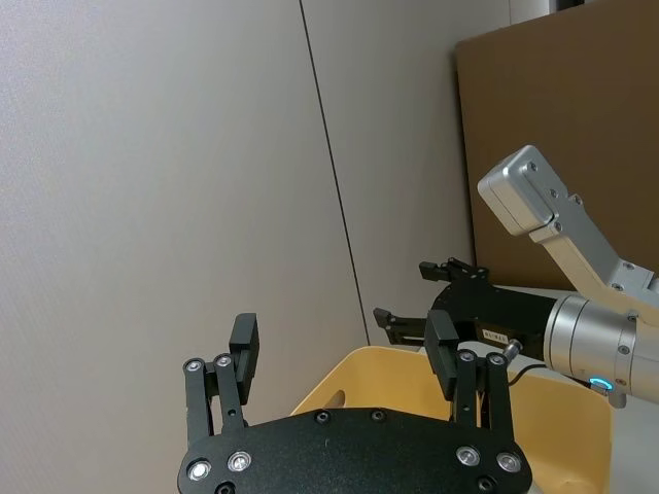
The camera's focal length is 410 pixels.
- what depth is the basket @ <350, 380> at
Report lengths in centimetres. Just the number.
= 55.4
- At what distance from the camera does the point at <339, 397> appear, in centimetres? Just the number.
= 53.7
- What is the distance between the camera and the point at <58, 96>, in centimetres? Just the number.
= 26.9
